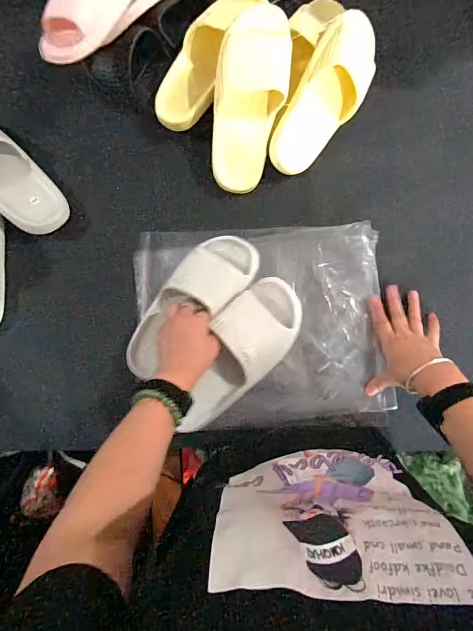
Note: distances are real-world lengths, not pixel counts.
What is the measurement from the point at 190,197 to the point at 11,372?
466 millimetres

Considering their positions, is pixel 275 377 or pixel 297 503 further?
pixel 275 377

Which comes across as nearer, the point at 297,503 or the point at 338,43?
the point at 297,503

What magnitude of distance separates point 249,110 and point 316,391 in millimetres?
446

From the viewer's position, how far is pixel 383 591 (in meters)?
0.22

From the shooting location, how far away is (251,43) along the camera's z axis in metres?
0.57

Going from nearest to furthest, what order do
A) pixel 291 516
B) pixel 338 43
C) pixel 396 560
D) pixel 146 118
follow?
pixel 396 560, pixel 291 516, pixel 338 43, pixel 146 118

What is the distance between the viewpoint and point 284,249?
2.103 ft

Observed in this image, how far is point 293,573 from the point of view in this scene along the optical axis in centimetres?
22.6

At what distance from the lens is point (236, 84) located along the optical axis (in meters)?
0.58

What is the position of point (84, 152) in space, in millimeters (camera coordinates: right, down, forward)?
(-256, -275, 670)

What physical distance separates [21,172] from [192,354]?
1.419 ft

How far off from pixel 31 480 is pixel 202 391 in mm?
540

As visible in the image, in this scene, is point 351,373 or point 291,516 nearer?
point 291,516

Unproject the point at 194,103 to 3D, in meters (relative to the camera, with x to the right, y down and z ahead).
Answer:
(-0.068, -0.341, 0.637)

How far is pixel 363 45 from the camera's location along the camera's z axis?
1.966 feet

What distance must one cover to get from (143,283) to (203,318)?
15.1 centimetres

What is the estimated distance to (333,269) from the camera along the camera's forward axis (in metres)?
0.63

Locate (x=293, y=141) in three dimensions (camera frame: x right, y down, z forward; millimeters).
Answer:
(89, -269, 615)

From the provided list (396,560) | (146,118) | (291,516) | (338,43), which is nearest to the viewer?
(396,560)

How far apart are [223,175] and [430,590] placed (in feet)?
1.91

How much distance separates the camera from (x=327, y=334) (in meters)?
0.63

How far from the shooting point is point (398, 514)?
272 millimetres
